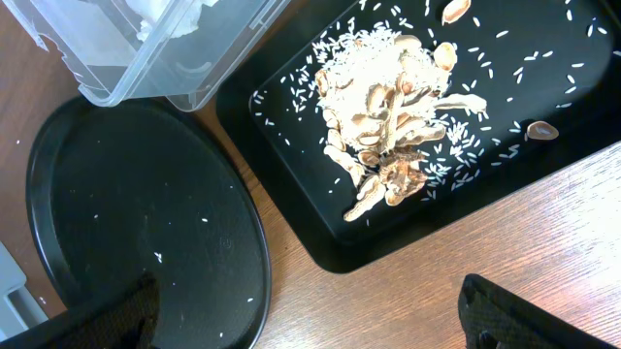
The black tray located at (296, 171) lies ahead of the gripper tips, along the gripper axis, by 0.197 m.
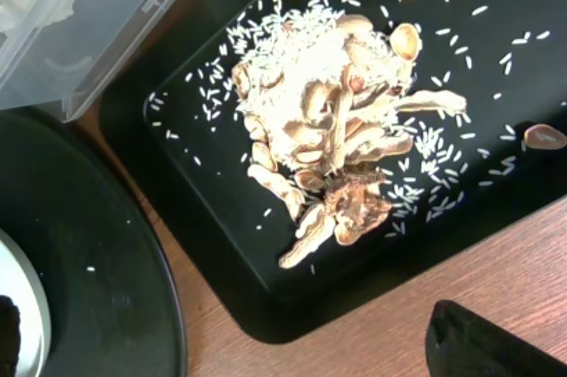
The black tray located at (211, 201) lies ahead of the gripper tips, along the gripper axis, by 0.192 m.
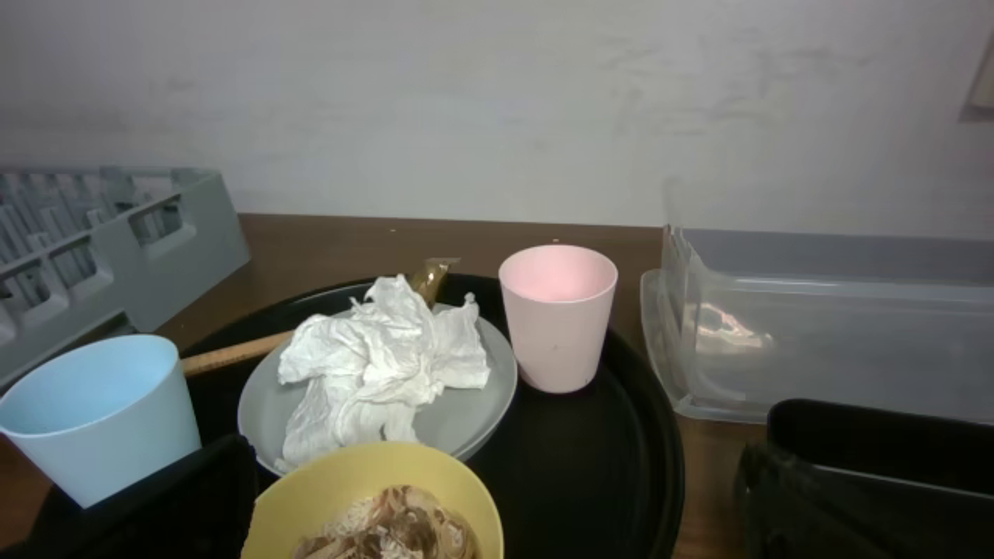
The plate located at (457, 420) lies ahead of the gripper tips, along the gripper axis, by 0.192 m.
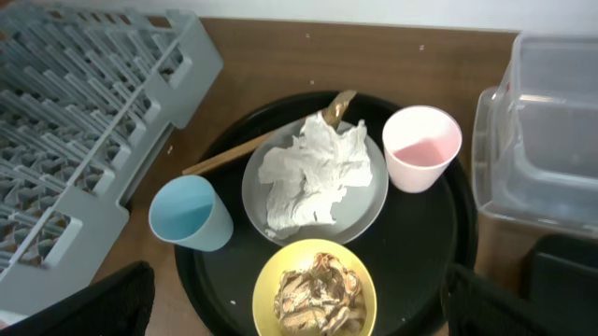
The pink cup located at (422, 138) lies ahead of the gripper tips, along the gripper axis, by 0.266 m.
